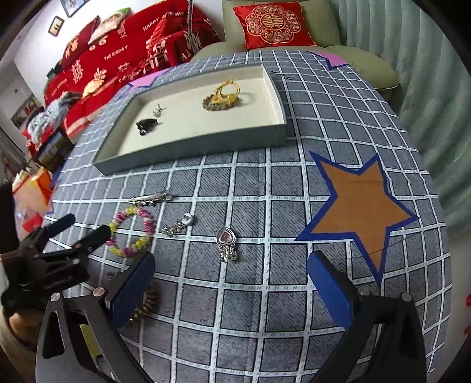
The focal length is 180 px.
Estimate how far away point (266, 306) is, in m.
0.132
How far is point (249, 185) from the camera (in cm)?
18.9
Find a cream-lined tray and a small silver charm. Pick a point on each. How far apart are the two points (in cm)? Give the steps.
Cream-lined tray: at (188, 130), depth ~ 24.8 cm
Small silver charm: at (226, 237), depth ~ 16.6 cm
Offset in the image plane ~ 14.9 cm
Depth offset = 24.8 - 16.6 = 8.2 cm
Straight-line distance = sqrt(offset in the image plane**2 + depth offset**2) = sqrt(14.9**2 + 8.2**2) = 17.0 cm
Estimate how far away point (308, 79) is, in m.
0.281
